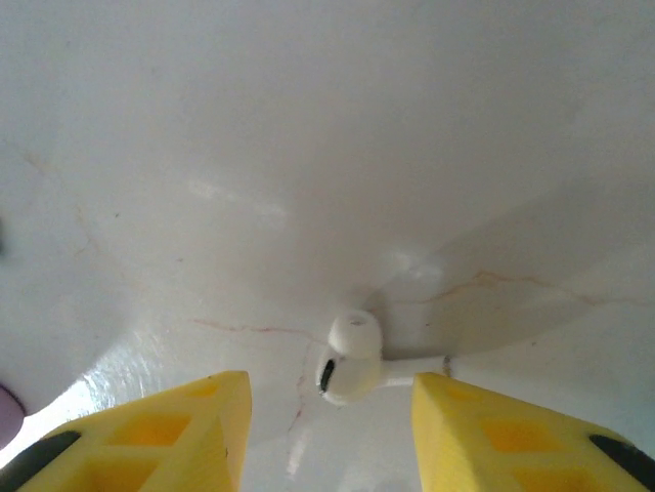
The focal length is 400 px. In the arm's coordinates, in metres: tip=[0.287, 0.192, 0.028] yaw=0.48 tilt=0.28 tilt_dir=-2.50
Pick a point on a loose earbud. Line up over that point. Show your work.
Loose earbud: at (348, 360)
Spot straight below the gripper: (331, 390)
Offset right in the image ≈ 0.003 m
Offset up in the image ≈ 0.008 m
Image right, in the arm's axes = (cos(yaw), sin(yaw)) = (cos(0.48), sin(0.48)) = (0.887, 0.462)
Image up, in the arm's axes = (-sin(yaw), cos(yaw)) = (-0.462, 0.887)
Move = offset right × image right + offset up × image up = 0.003 × (0.887, 0.462) + 0.008 × (-0.462, 0.887) = (-0.001, 0.008) m
Goal = tip + move = (0.287, 0.192) + (-0.001, 0.008) = (0.286, 0.200) m
Distance to move = √((-0.001)² + 0.008²) = 0.008 m
Lined up before the move (within 0.02 m)? 0.008 < 0.02, so yes
